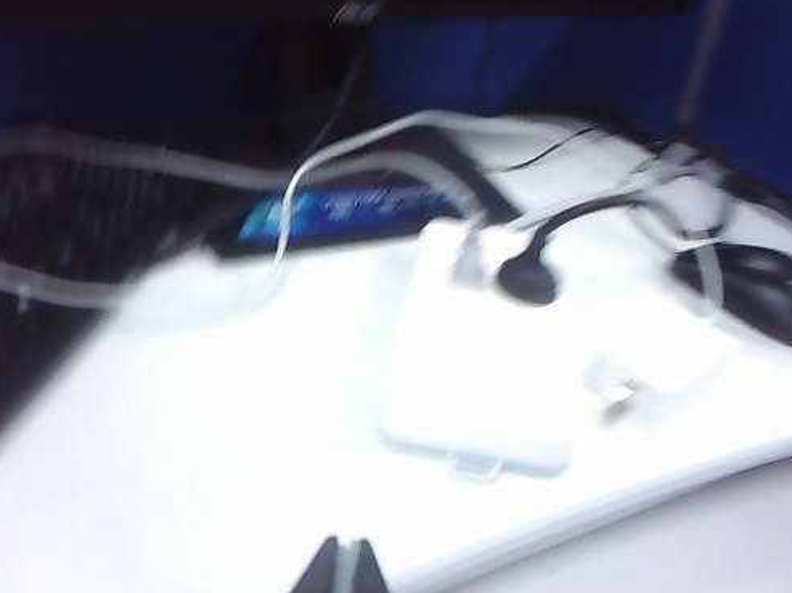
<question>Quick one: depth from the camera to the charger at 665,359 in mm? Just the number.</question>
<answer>376</answer>
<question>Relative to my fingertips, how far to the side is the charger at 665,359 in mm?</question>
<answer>134 right</answer>
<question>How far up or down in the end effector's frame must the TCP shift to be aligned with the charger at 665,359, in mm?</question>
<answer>152 down</answer>
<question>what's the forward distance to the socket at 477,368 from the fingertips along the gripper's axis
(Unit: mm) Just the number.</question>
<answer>215</answer>
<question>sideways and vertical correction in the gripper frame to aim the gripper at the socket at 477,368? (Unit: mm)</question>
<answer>36 right, 141 down</answer>
